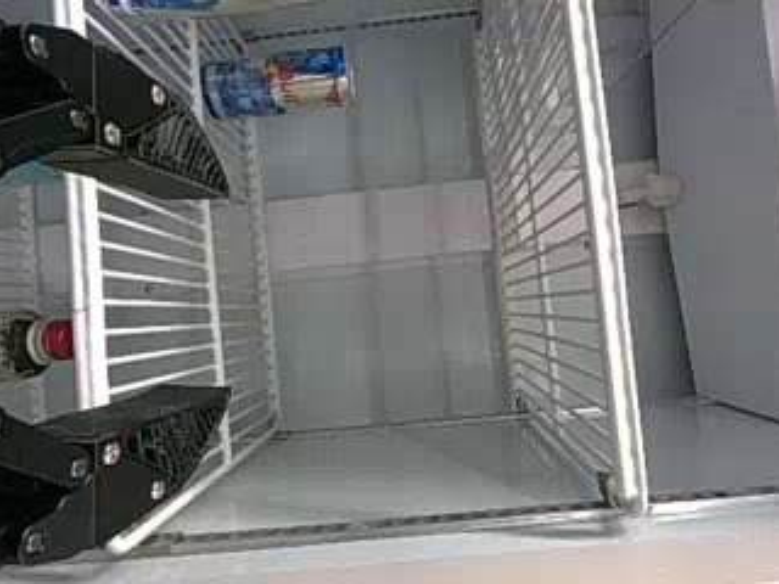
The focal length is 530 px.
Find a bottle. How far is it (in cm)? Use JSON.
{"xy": [13, 341], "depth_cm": 46.4}
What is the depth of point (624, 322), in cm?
27.4
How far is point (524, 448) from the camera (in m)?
0.461
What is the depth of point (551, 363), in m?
0.437
